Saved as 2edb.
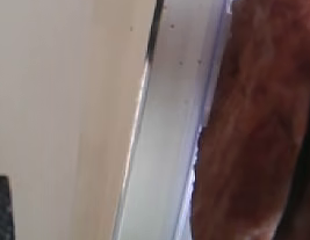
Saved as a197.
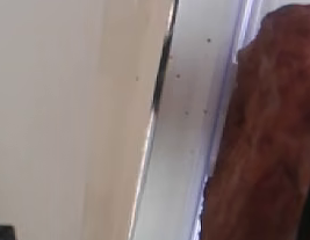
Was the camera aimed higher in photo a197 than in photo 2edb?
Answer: yes
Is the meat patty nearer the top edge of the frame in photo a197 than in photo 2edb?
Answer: no
